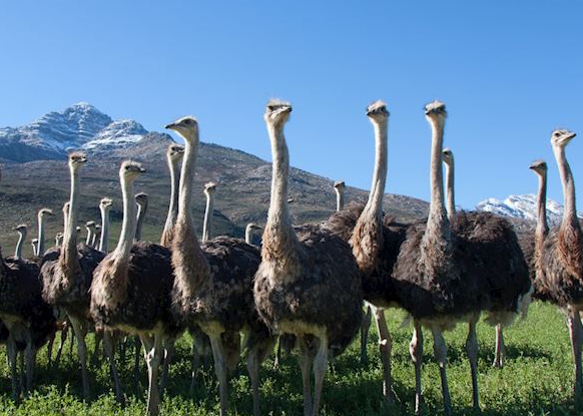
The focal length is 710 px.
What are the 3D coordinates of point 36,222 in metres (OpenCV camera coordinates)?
(-23.69, 1.32, 65.09)

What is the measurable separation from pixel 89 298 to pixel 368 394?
12.2 feet

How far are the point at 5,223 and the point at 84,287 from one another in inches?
2422

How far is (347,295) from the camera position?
23.0 feet

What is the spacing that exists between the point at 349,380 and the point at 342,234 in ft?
6.95

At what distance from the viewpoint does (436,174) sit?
25.4ft

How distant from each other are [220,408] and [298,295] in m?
1.74

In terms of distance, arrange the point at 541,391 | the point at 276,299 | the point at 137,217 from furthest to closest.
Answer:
the point at 137,217 → the point at 541,391 → the point at 276,299

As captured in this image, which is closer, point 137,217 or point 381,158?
point 381,158

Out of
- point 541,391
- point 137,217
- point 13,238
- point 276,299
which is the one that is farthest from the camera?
point 13,238

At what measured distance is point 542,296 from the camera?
9.37 meters

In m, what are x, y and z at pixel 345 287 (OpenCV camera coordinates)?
(0.52, 0.78, 7.04)

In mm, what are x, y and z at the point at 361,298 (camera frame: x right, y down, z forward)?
(703, 913, 7288)

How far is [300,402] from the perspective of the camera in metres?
8.65

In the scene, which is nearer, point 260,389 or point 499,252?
point 499,252

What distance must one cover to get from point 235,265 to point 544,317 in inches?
451

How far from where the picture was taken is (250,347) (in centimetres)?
790

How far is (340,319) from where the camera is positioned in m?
6.95

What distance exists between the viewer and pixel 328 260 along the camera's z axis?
7.04m

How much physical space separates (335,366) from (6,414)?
4723 mm

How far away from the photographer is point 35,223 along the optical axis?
65.4 metres

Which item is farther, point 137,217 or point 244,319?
point 137,217

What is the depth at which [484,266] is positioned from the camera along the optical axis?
24.2 ft
